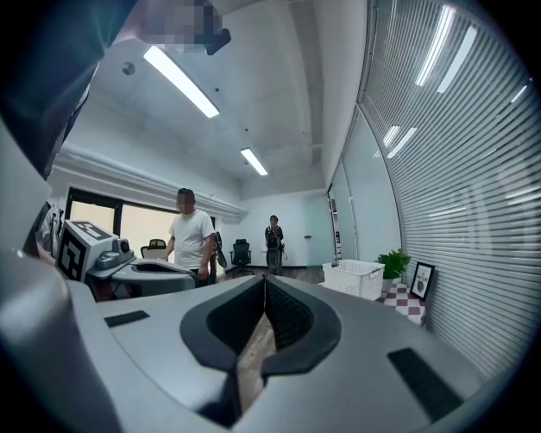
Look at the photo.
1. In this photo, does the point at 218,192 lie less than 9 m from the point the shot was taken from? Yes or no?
yes
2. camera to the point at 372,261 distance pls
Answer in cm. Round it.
approximately 129 cm
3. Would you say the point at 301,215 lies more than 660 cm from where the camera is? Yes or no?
no
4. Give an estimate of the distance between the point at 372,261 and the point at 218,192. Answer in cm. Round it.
approximately 395 cm
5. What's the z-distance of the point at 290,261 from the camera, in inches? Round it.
approximately 162 in
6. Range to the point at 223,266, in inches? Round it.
approximately 119 in
